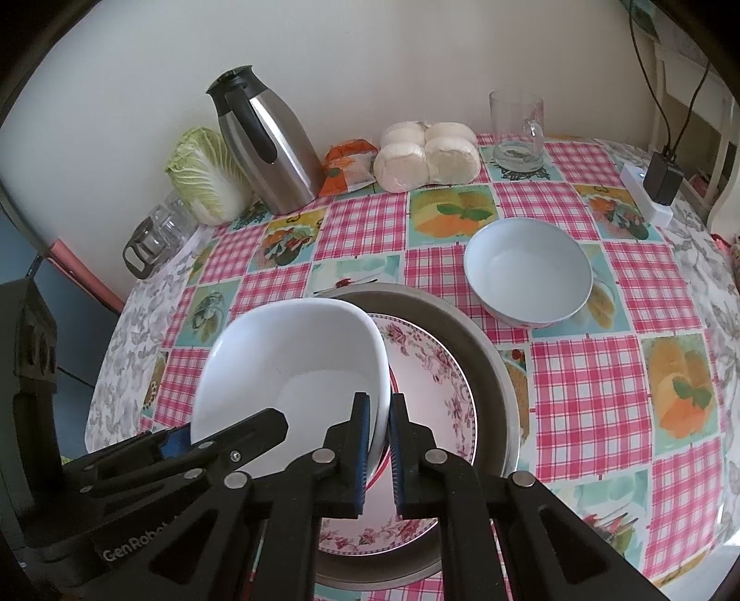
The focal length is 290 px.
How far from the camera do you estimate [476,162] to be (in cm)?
31.3

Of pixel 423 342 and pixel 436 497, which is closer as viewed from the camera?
pixel 436 497

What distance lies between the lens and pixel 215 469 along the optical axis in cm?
8.2

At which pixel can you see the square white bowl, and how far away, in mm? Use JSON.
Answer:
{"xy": [296, 365], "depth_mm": 170}

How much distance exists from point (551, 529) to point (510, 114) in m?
0.42

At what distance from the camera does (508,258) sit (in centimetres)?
24.0

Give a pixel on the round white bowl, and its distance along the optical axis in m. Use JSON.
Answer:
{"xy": [527, 273], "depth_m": 0.230}

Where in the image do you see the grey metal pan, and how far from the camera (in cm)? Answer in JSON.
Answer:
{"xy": [490, 356], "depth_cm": 17.1}

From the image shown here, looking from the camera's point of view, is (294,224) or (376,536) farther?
(294,224)

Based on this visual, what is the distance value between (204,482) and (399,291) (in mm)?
186

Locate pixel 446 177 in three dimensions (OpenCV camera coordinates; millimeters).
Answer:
(99, -204, 345)

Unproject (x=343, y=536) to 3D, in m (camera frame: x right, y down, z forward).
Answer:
(-0.021, 0.146, 0.155)

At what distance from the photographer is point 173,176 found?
364 mm

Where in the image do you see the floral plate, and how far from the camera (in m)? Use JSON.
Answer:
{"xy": [430, 365], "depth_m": 0.199}

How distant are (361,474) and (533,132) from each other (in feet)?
1.28

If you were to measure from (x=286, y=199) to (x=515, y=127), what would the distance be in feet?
1.23

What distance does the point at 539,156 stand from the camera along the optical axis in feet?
1.01

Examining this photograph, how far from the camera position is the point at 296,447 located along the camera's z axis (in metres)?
0.15

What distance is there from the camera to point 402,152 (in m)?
0.32

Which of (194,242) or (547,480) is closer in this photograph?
(547,480)

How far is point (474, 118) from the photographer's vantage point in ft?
1.37
